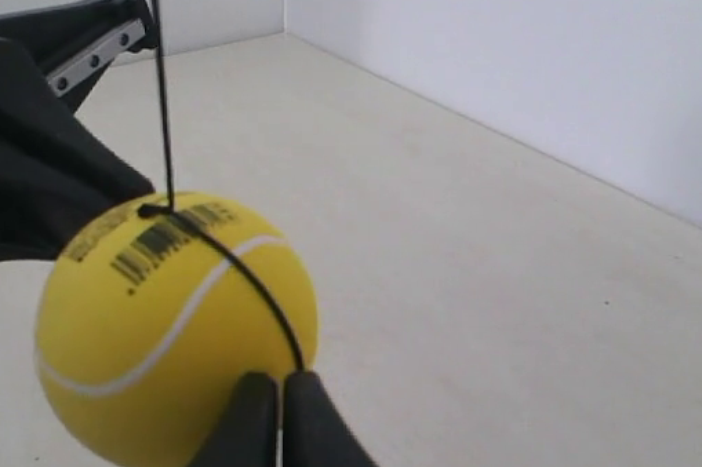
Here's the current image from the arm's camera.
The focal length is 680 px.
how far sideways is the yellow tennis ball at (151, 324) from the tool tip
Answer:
Probably 2.2 cm to the left.
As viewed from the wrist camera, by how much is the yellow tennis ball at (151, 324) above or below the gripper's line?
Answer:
Approximately 2.1 cm up.
